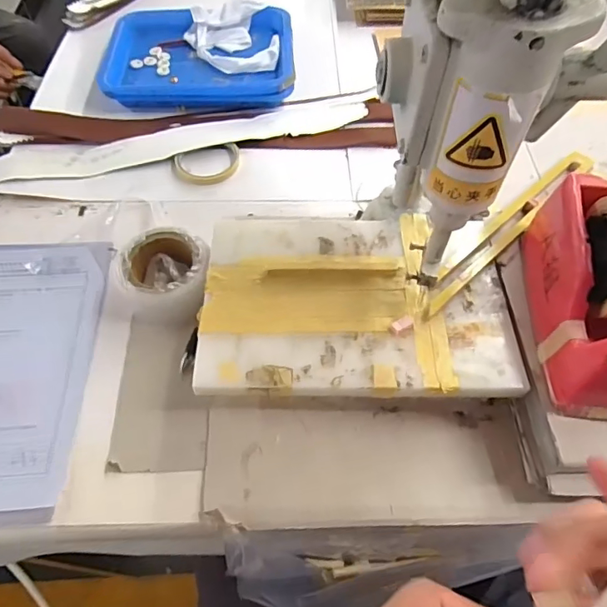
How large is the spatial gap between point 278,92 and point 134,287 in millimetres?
381

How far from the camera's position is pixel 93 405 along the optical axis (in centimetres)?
48.2

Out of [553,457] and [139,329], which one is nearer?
[553,457]

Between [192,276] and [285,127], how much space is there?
11.83 inches

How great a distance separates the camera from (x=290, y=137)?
68.6 centimetres

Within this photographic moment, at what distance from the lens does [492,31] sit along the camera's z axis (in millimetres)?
256

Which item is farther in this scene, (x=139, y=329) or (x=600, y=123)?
(x=600, y=123)

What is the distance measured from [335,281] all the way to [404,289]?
6.9 cm

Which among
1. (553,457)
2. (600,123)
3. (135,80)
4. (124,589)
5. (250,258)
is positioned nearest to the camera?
(553,457)

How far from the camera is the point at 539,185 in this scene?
559mm

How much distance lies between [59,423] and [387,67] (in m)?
0.426

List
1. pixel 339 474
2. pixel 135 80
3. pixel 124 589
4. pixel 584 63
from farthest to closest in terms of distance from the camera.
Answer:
pixel 124 589
pixel 135 80
pixel 339 474
pixel 584 63

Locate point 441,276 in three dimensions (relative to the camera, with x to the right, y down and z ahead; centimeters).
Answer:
(13.6, -2.7, 48.2)

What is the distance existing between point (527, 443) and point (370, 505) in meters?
0.157

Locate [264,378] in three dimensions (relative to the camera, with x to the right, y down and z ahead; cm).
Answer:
(-3.5, 6.7, 43.7)

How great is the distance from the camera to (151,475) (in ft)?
1.464

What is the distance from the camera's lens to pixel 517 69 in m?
0.266

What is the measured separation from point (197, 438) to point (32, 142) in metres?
0.467

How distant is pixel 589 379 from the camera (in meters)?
0.392

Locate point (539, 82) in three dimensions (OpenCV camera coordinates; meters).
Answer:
(0.131, -0.123, 0.272)

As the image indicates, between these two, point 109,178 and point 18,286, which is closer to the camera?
point 18,286

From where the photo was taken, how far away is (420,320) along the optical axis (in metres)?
0.468

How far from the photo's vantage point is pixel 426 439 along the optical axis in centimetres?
47.2
